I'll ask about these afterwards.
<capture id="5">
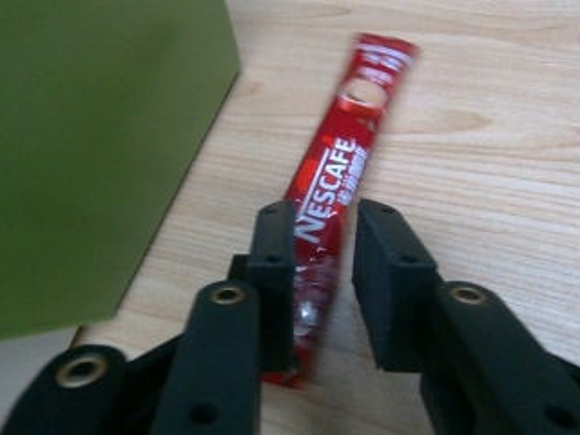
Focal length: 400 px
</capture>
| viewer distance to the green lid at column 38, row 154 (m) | 0.083 |
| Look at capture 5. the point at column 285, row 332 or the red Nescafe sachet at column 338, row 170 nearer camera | point at column 285, row 332 |
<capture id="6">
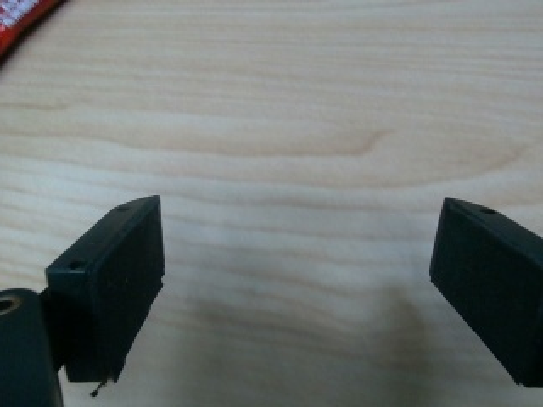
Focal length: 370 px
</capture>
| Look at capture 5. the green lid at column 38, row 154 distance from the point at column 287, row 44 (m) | 0.134 |
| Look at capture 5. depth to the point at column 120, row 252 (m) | 0.117 |
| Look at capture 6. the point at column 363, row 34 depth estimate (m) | 0.175 |
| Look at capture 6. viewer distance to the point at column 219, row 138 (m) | 0.146 |
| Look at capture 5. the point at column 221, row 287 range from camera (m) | 0.072 |
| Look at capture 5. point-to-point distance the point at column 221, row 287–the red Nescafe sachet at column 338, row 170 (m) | 0.066 |
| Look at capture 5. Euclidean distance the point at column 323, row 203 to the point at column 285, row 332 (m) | 0.052 |
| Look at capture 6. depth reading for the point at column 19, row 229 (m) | 0.129 |
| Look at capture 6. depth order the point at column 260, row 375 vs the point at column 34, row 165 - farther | point at column 34, row 165 |
